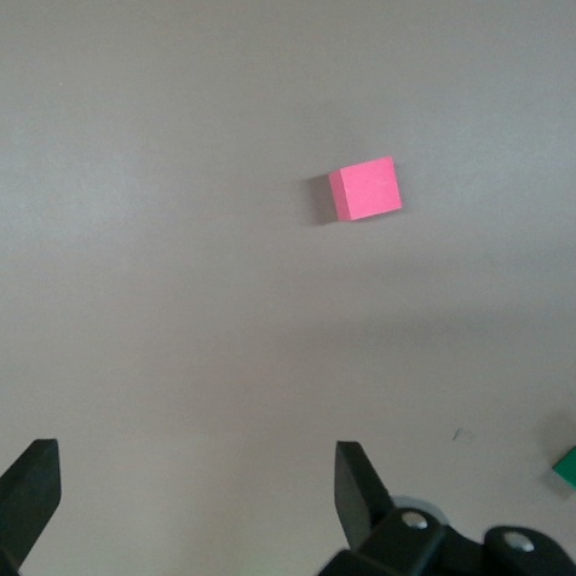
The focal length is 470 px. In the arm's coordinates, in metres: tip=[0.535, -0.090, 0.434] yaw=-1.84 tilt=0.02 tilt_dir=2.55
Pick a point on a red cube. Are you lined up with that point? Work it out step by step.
Red cube: pixel (364, 190)
Spot straight below the gripper: (220, 303)
Gap right in the picture ≈ 0.163 m
Gap up in the picture ≈ 0.132 m
Picture right, in the arm's axes = (cos(yaw), sin(yaw)) = (cos(-1.84), sin(-1.84)) = (-0.266, -0.964)
Picture up, in the arm's axes = (-sin(yaw), cos(yaw)) = (0.964, -0.266)
Move = gap right × picture right + gap up × picture up = 0.163 × (-0.266, -0.964) + 0.132 × (0.964, -0.266) = (0.084, -0.192) m
Goal = tip + move = (0.535, -0.090) + (0.084, -0.192) = (0.619, -0.282) m
Length of the move = √(0.084² + (-0.192)²) = 0.210 m
Lined up (within 0.02 m)? 0.210 ≥ 0.02, so no
